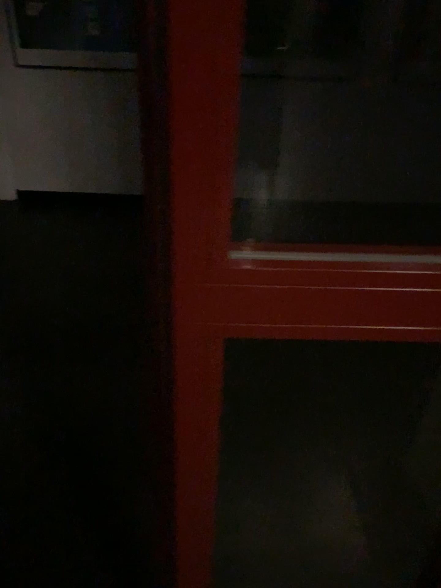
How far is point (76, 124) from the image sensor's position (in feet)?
9.96

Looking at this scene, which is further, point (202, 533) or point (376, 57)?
point (376, 57)

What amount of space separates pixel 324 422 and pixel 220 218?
1469 millimetres

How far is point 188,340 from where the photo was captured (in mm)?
544

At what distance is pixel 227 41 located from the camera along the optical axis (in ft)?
1.27

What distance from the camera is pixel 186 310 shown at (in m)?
0.52

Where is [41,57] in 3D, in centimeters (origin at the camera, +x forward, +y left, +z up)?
(282, 103, 133)

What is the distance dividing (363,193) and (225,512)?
2453 mm

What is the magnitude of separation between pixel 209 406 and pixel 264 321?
0.47ft

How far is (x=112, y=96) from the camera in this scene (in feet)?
9.66

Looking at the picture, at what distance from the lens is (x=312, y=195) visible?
3291 millimetres

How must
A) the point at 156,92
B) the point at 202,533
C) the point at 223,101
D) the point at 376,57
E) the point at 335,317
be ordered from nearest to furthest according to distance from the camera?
the point at 223,101 → the point at 156,92 → the point at 335,317 → the point at 202,533 → the point at 376,57

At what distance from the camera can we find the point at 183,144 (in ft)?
1.40

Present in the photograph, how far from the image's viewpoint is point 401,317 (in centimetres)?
53

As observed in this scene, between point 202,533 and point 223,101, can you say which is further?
point 202,533

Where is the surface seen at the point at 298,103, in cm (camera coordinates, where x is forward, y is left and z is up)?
(299, -48, 113)

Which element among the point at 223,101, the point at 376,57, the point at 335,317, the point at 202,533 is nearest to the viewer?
the point at 223,101

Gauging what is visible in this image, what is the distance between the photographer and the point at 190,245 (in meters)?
0.48

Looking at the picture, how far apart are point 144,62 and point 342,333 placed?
346mm

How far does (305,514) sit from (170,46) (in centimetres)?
141

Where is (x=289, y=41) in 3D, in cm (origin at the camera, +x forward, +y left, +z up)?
(280, -40, 141)

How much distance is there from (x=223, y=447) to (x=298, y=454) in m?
0.26

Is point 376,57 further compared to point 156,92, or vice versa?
point 376,57
